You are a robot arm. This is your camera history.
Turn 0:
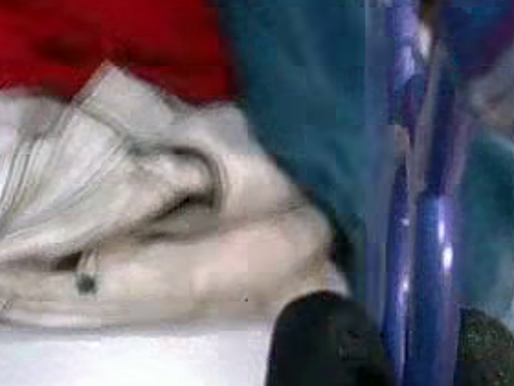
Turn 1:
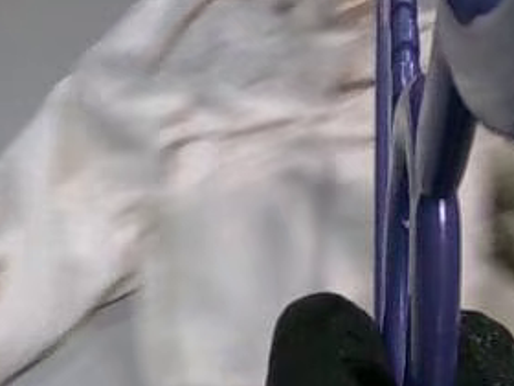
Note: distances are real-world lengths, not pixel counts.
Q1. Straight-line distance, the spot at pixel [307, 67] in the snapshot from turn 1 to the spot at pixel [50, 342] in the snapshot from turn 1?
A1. 18.0 cm

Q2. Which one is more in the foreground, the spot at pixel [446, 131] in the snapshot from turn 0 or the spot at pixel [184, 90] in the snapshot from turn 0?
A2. The spot at pixel [446, 131] in the snapshot from turn 0

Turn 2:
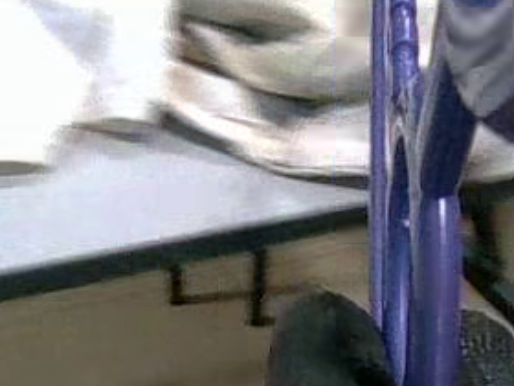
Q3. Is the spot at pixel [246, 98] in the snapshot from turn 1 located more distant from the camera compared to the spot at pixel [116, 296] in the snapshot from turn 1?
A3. Yes

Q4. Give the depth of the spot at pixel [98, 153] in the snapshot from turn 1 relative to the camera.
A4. 35.4 cm

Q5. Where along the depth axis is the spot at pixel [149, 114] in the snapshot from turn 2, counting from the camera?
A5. 38.4 cm

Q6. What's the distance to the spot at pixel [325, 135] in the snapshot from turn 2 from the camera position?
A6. 38.0 cm

